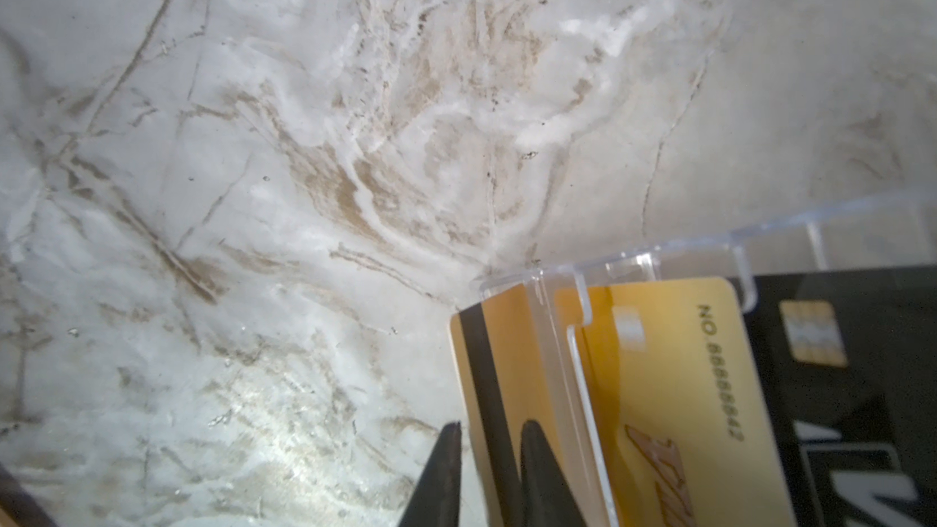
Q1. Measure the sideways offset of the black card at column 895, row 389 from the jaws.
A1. That's 6 cm right.

